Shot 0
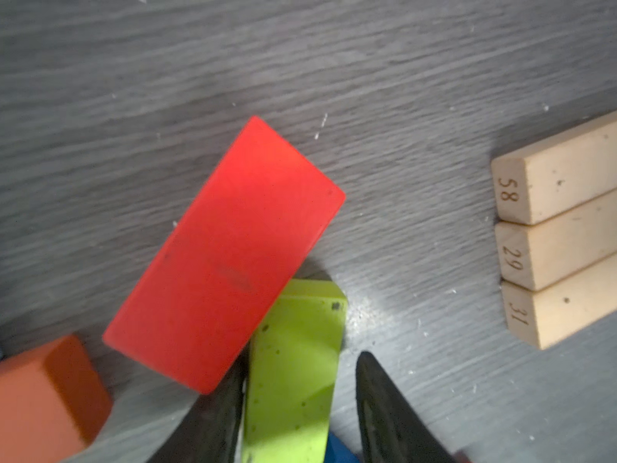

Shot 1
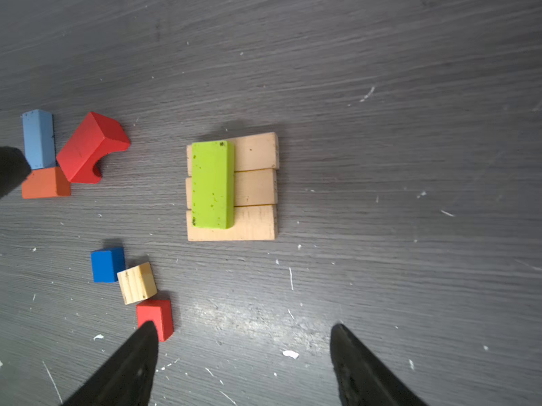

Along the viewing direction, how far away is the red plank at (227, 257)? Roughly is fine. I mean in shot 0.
Approximately 6 cm.
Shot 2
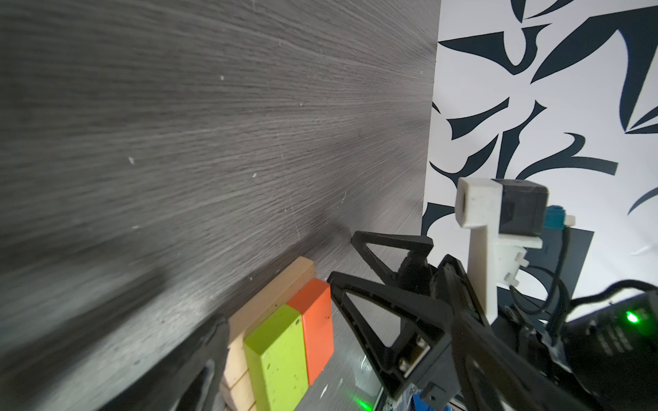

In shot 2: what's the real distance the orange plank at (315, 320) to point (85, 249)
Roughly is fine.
Best guess: 12 cm.
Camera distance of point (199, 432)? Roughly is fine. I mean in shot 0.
Maybe 6 cm.
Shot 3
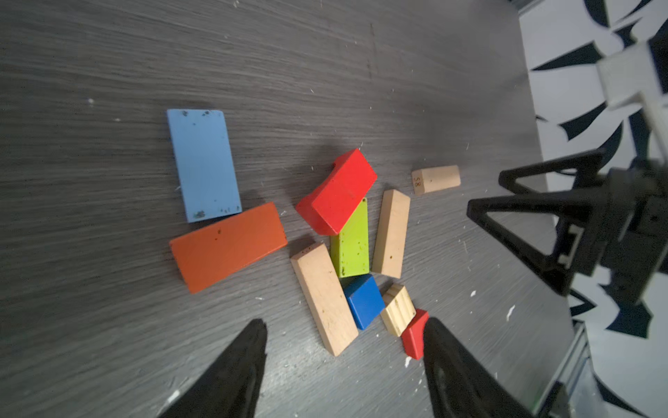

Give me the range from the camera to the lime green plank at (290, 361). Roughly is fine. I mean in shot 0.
The lime green plank at (290, 361) sits about 8 cm away.
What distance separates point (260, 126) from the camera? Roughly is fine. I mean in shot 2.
Around 13 cm.
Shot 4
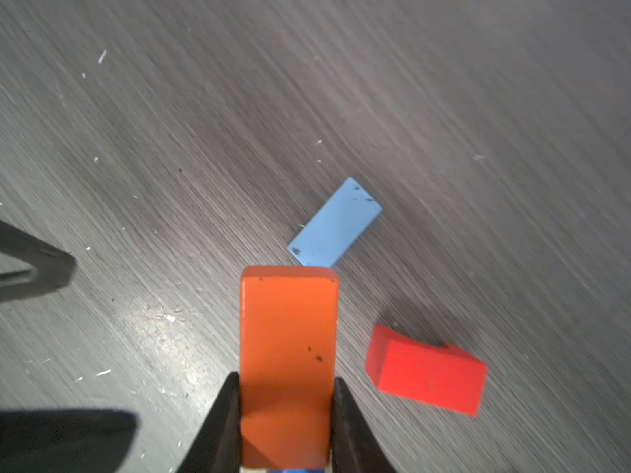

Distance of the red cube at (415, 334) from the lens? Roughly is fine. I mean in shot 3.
It's about 22 cm away.
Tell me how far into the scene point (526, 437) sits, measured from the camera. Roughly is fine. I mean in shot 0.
That's 14 cm.
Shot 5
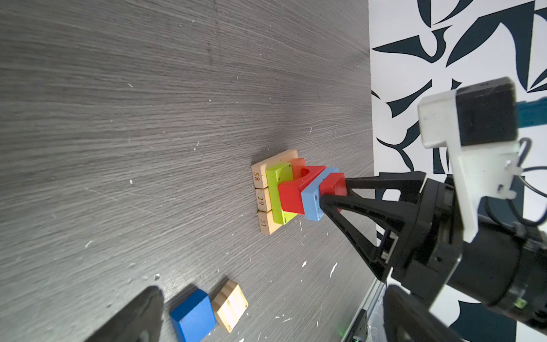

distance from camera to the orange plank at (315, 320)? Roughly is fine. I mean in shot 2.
15 cm, roughly.
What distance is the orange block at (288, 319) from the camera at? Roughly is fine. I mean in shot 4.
8 cm, roughly.
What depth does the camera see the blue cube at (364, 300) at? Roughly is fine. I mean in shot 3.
Somewhere near 19 cm.
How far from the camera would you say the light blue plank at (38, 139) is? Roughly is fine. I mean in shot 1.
The depth is 22 cm.
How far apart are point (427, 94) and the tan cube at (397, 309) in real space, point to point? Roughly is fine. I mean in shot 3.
roughly 24 cm
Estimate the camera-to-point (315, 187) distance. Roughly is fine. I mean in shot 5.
I'd estimate 22 cm.
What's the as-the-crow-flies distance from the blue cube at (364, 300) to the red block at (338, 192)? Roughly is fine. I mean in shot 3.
About 9 cm.
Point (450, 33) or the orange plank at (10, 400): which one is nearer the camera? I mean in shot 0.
The orange plank at (10, 400) is closer to the camera.
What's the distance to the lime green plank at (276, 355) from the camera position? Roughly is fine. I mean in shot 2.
Estimated at 12 cm.
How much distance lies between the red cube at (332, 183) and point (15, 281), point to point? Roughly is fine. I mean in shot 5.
They're about 22 cm apart.
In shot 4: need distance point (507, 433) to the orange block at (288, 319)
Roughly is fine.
They're about 21 cm apart.
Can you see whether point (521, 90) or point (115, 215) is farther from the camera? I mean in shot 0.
Looks like point (521, 90).
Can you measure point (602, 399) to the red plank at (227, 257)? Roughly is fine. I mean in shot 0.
About 22 cm apart.
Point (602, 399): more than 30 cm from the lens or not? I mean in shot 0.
No.
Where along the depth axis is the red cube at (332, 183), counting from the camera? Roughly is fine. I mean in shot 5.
22 cm.
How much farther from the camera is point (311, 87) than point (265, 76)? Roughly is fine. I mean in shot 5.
Depth difference is 8 cm.
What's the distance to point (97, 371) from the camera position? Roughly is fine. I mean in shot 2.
Roughly 8 cm.
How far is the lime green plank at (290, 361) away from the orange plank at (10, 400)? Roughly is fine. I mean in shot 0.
The distance is about 8 cm.
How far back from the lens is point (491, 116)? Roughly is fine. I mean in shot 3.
Around 40 cm.
